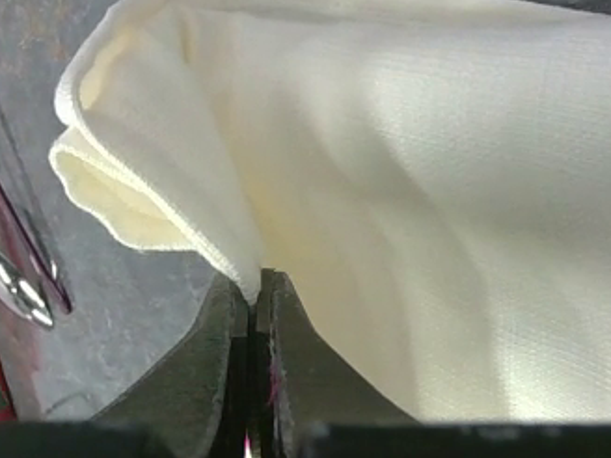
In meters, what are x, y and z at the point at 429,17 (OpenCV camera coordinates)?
(0.024, -0.041, 0.139)

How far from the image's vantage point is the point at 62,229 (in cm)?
33.3

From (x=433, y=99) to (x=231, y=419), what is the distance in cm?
7.7

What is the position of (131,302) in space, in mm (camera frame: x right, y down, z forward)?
(-72, 30, 298)

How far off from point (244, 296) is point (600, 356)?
6.2 centimetres

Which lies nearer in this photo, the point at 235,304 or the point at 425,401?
the point at 235,304

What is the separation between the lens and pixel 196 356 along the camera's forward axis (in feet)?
0.322

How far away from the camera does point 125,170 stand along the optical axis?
0.470 ft

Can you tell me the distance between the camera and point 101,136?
0.478 ft

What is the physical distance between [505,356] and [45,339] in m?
0.324

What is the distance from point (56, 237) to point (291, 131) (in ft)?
0.714

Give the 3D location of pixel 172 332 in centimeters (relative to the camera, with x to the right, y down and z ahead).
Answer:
(-5.1, 3.9, 27.7)

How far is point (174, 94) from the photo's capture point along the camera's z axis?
0.521 ft

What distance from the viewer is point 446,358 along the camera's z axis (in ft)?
0.508

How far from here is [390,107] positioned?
140mm

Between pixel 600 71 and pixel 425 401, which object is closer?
pixel 600 71

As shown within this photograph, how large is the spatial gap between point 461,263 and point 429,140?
2.6 centimetres

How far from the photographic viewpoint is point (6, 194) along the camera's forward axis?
379 millimetres

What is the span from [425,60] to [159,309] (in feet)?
0.580

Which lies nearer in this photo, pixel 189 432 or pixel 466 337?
pixel 189 432

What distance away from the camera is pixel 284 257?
170mm

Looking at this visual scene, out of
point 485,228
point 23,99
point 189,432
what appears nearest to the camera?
point 189,432

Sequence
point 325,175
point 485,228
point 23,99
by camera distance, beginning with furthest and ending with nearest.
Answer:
point 23,99 → point 325,175 → point 485,228
